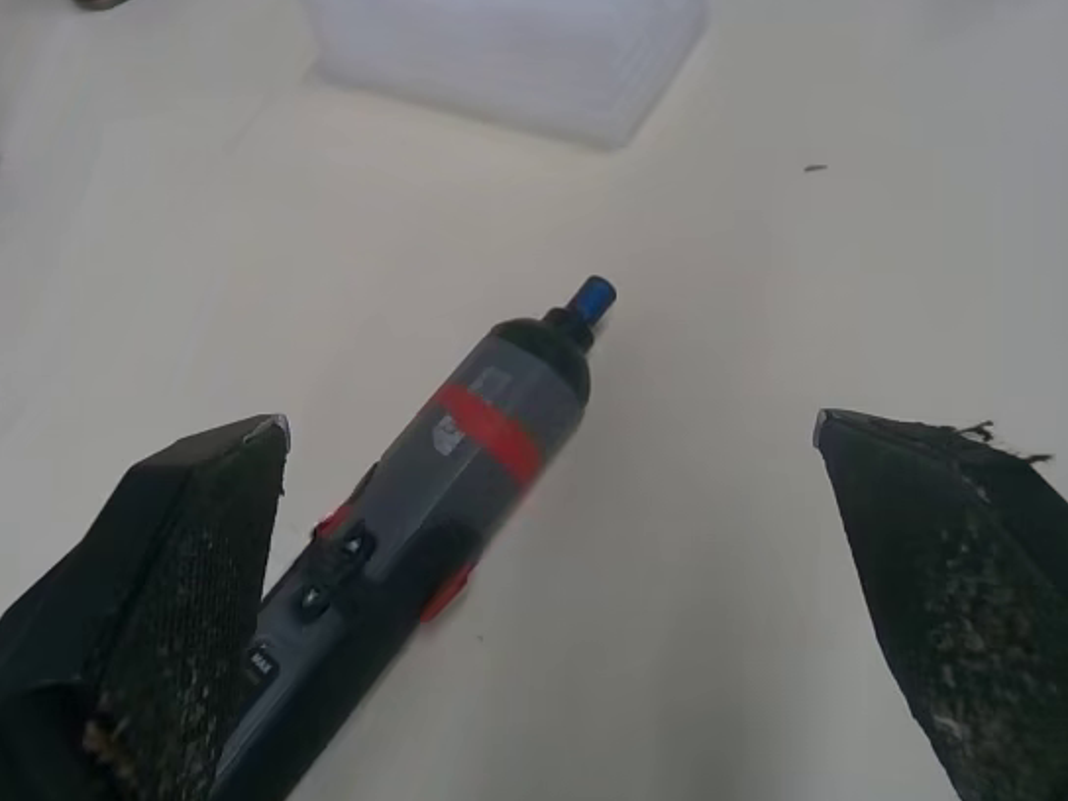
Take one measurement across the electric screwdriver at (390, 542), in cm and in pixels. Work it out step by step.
True size ≈ 3.4 cm
Opposite edges: (344, 505), (454, 594)
Size in pixels = √((454 − 344)² + (594 − 505)²) = 141 px
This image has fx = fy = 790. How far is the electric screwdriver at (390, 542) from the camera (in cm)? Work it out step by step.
Distance = focal length × true size / size in pixels = 790 × 3.4 / 141 = 19.0 cm
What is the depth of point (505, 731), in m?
0.173
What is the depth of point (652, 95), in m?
0.279
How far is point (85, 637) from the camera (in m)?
0.059
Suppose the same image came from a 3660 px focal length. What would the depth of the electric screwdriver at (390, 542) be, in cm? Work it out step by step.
Distance = focal length × true size / size in pixels = 3660 × 3.4 / 141 = 88.3 cm
